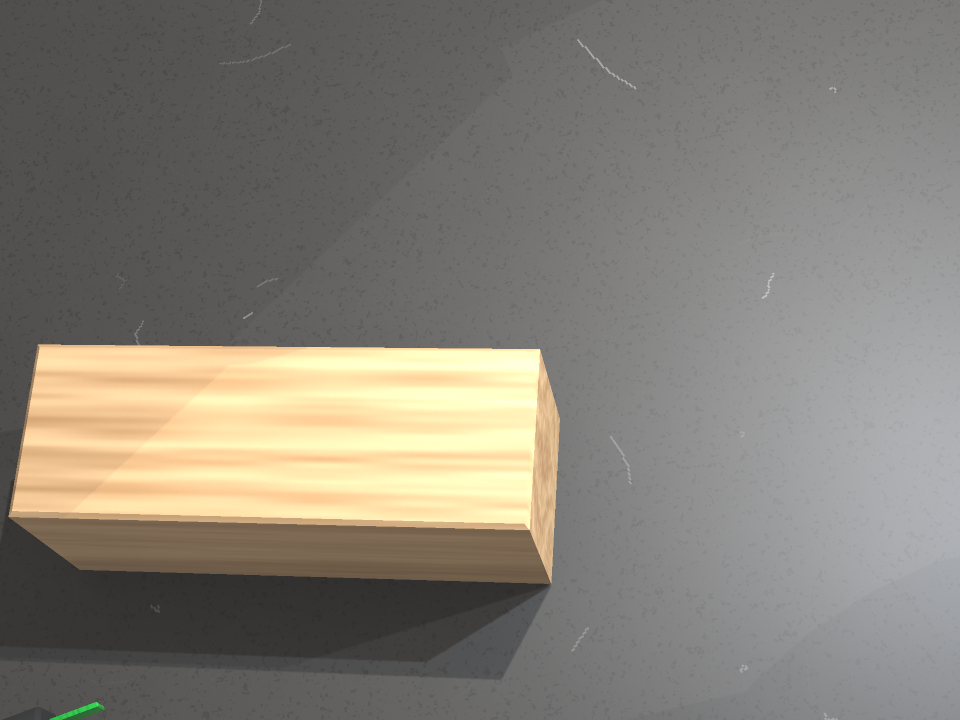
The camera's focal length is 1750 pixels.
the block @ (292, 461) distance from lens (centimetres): 51
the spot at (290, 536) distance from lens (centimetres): 52
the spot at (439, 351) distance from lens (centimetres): 52
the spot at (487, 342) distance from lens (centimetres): 58
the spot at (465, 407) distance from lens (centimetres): 51
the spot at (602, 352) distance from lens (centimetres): 58
